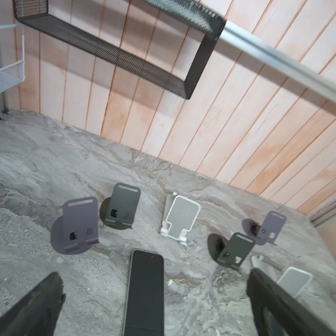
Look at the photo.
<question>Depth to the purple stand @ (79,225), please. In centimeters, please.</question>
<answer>31.4 centimeters</answer>
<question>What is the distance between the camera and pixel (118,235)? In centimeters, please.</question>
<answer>40.0 centimeters</answer>
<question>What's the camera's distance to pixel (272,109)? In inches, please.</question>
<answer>22.6 inches</answer>
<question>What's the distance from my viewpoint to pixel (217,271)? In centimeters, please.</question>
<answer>44.9 centimeters</answer>
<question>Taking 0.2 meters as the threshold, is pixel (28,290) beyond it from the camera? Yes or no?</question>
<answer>yes</answer>
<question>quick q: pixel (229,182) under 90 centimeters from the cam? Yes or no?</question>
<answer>yes</answer>
